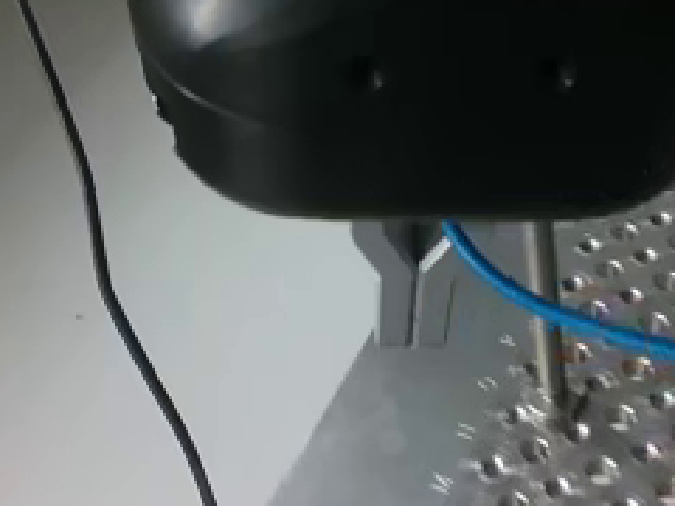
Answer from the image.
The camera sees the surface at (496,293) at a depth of 312 mm.
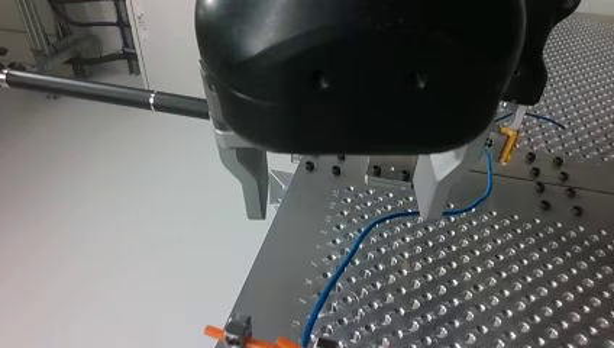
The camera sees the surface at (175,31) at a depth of 1771 mm.
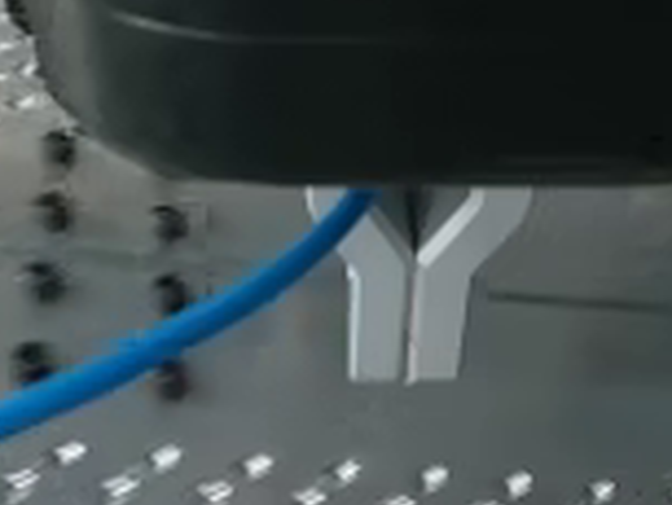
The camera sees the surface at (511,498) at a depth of 294 mm.
